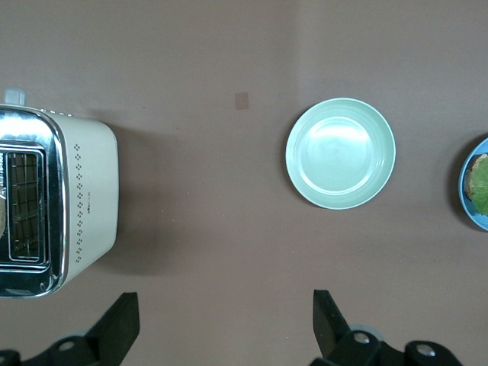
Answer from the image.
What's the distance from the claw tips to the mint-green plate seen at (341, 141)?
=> I estimate 0.443 metres.
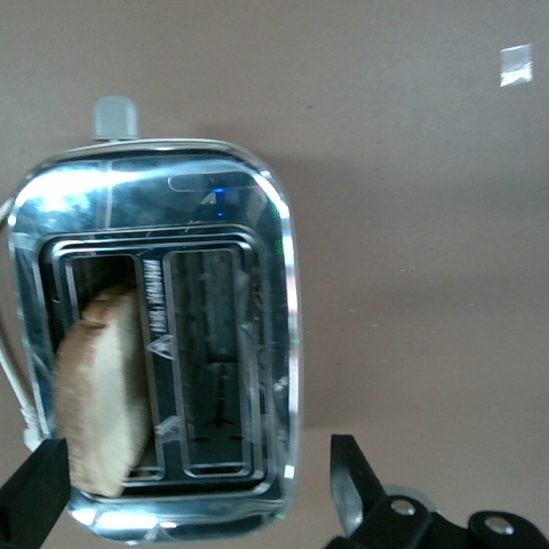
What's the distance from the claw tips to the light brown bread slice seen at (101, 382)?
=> I estimate 0.075 metres.
